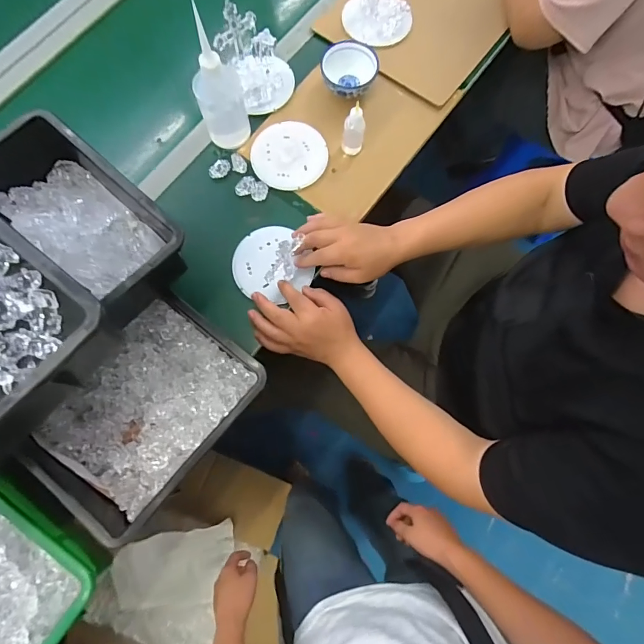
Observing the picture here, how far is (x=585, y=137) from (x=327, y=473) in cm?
115.4

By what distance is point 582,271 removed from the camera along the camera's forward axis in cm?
48.3

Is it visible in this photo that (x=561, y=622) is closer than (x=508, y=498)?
Yes

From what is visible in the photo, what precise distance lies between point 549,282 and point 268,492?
2.737 ft

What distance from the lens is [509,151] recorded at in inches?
49.68

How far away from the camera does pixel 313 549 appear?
2.133 feet

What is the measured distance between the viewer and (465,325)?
62.3 centimetres

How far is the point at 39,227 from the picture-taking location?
20.01 inches

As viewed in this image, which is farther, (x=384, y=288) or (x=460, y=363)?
(x=384, y=288)

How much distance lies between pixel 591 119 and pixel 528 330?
74.9cm

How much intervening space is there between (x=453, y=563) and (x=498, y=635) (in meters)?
0.081

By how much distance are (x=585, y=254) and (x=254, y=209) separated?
1.605ft

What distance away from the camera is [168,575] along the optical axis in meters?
0.982

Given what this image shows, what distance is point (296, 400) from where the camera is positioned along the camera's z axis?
1227mm

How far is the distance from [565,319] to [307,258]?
0.367m

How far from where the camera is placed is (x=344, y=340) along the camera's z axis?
60.2 cm

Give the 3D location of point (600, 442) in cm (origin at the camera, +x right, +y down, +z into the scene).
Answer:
(24.8, 10.8, 36.2)

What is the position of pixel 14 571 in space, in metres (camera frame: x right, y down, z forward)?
(-0.386, 0.313, 0.510)

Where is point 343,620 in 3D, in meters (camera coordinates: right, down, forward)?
(0.025, 0.351, 0.477)

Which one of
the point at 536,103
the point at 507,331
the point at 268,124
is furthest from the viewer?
the point at 536,103

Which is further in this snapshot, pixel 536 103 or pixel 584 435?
pixel 536 103

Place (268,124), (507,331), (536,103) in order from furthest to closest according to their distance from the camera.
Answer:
1. (536,103)
2. (268,124)
3. (507,331)

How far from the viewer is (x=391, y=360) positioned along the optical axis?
2.635 feet
